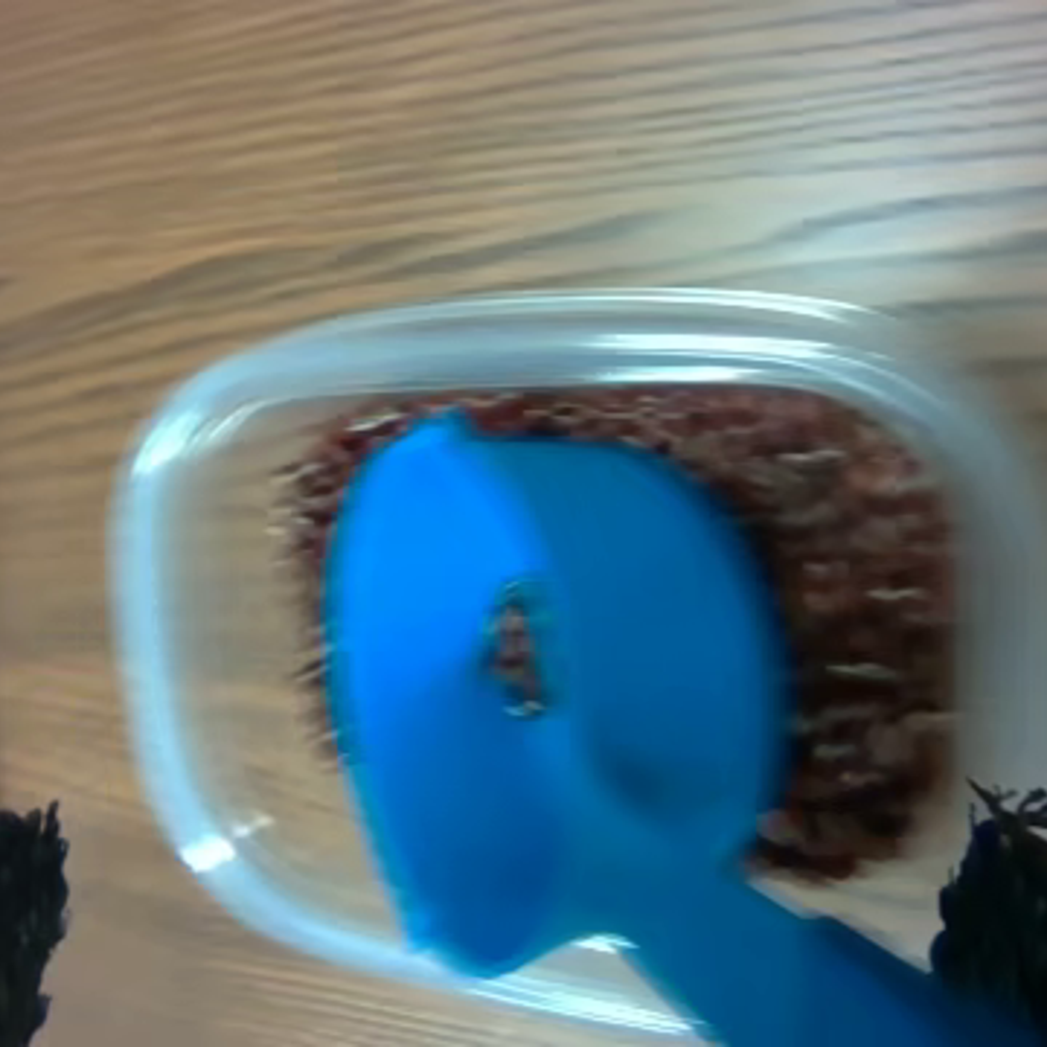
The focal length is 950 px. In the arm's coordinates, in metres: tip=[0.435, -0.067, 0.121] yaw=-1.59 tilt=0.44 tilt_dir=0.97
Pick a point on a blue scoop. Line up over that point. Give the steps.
Blue scoop: at (565, 533)
Spot straight below the gripper: (665, 658)
Error right in the image ≈ -0.017 m
Error up in the image ≈ 0.020 m
Image right, in the arm's axes = (cos(yaw), sin(yaw)) = (cos(-1.59), sin(-1.59)) = (-0.019, -1.000)
Image up, in the arm's axes = (-sin(yaw), cos(yaw)) = (1.000, -0.019)
Move = error right · image right + error up · image up = -0.017 · (-0.019, -1.000) + 0.020 · (1.000, -0.019) = (0.020, 0.017) m
New position = tip + move = (0.435, -0.067) + (0.020, 0.017) = (0.455, -0.050) m
Distance to move = √(0.020² + 0.017²) = 0.026 m
Lined up already (within 0.02 m)? 0.026 ≥ 0.02, so no
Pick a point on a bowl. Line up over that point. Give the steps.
Bowl: at (178, 623)
Spot straight below the gripper: (665, 658)
Error right in the image ≈ -0.096 m
Error up in the image ≈ -0.004 m
Image right, in the arm's axes = (cos(yaw), sin(yaw)) = (cos(-1.59), sin(-1.59)) = (-0.019, -1.000)
Image up, in the arm's axes = (-sin(yaw), cos(yaw)) = (1.000, -0.019)
Move = error right · image right + error up · image up = -0.096 · (-0.019, -1.000) + (-0.004) · (1.000, -0.019) = (-0.002, 0.096) m
New position = tip + move = (0.435, -0.067) + (-0.002, 0.096) = (0.433, 0.029) m
Distance to move = √((-0.002)² + 0.096²) = 0.096 m
Lined up already (within 0.02 m)? 0.096 ≥ 0.02, so no
